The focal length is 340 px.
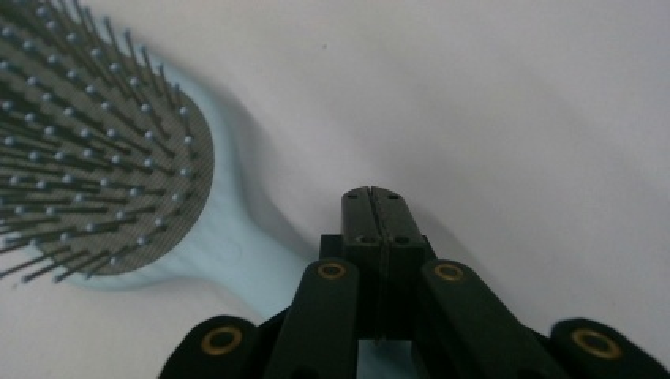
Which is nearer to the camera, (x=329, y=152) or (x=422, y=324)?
(x=422, y=324)

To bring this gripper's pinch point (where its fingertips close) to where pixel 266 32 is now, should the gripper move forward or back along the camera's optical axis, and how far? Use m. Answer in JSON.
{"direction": "forward", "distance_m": 0.020}

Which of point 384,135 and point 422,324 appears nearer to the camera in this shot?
point 422,324

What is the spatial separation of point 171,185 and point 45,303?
0.06 metres

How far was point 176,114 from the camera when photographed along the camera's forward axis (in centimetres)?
12.3

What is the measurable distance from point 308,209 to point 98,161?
0.07 meters

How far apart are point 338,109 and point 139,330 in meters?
0.10

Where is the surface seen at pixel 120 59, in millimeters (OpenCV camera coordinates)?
(-80, -49, 127)

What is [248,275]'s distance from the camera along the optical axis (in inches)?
3.55

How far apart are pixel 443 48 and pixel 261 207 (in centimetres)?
9.0

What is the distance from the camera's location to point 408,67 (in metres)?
0.13

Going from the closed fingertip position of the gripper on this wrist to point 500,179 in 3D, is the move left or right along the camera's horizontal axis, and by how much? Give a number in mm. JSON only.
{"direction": "right", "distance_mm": 49}

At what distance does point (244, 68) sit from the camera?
128mm

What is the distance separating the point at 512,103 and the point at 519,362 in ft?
0.34

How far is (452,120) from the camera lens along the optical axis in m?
0.12

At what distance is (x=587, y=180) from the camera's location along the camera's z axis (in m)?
0.12

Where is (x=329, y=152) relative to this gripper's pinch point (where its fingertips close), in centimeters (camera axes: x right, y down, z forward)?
(-1.1, -2.0, 0.9)

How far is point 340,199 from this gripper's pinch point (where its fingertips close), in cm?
0.9

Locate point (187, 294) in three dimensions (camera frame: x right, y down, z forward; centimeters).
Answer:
(-4.8, 3.4, 11.1)

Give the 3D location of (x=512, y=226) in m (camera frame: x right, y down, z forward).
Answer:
(0.060, 0.013, 0.115)

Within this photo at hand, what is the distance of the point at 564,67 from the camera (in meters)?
0.13

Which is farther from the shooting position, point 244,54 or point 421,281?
point 244,54

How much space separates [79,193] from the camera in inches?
4.50

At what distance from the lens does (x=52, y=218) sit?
0.11 m

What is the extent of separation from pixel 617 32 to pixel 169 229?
0.593 ft
